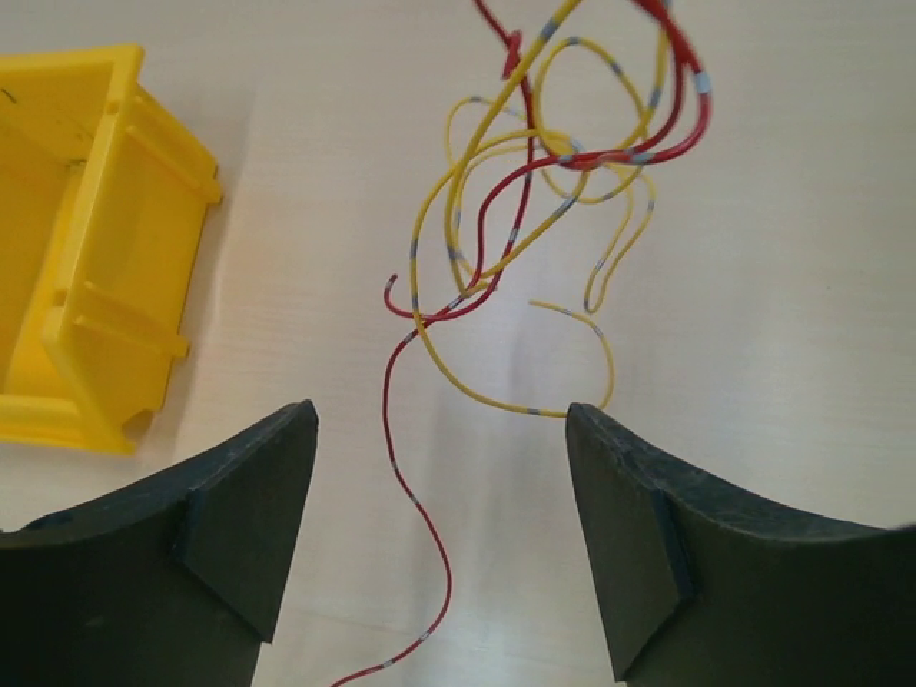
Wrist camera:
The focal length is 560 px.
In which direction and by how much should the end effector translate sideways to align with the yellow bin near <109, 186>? left: 141 mm
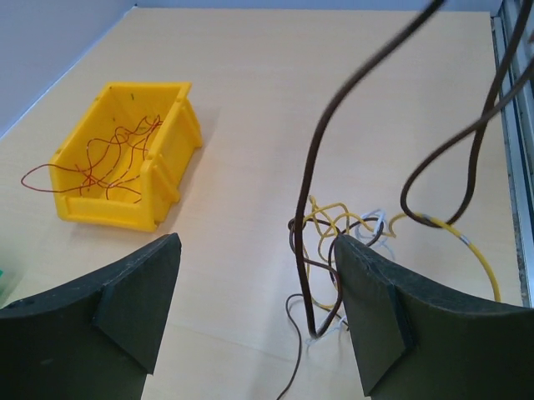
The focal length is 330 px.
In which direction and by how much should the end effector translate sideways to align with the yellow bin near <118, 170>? left: 192 mm
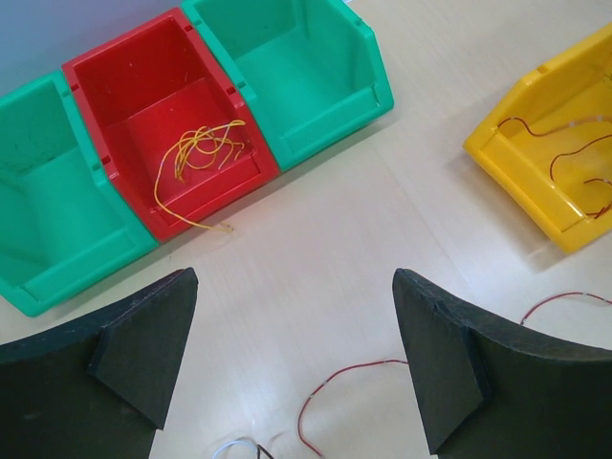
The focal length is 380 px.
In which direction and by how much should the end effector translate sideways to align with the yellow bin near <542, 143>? right: 216 mm
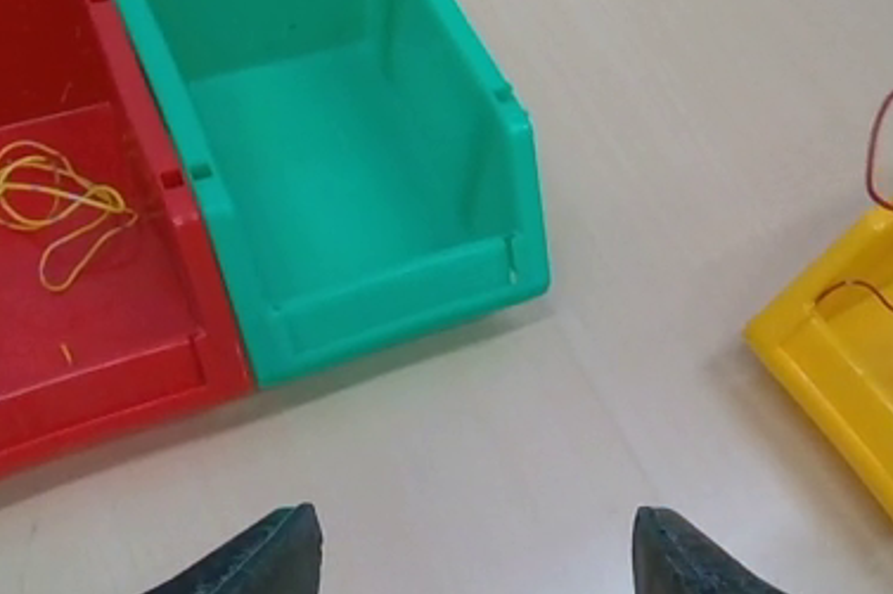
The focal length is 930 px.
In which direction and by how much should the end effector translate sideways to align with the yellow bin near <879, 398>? right: 147 mm
